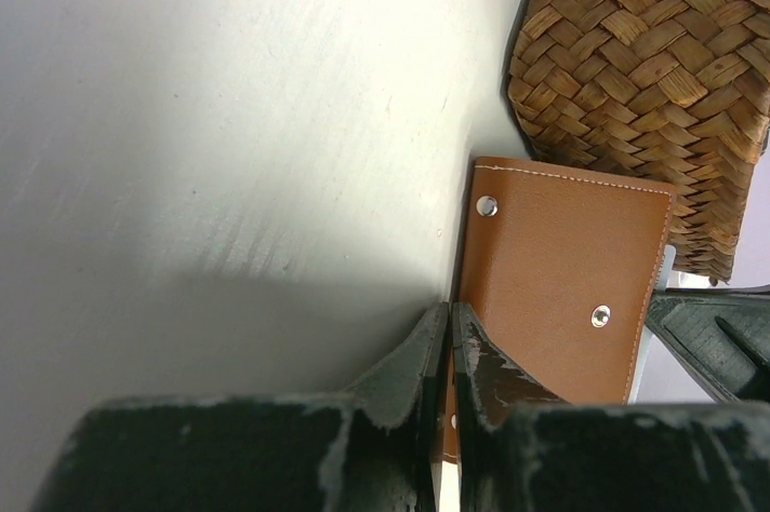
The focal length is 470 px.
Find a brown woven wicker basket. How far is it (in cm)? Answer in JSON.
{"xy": [646, 69], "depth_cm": 13.8}
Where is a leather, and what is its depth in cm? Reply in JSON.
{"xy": [562, 255], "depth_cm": 16.2}
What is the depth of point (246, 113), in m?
0.082
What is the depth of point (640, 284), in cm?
17.3
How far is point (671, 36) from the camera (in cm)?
13.3
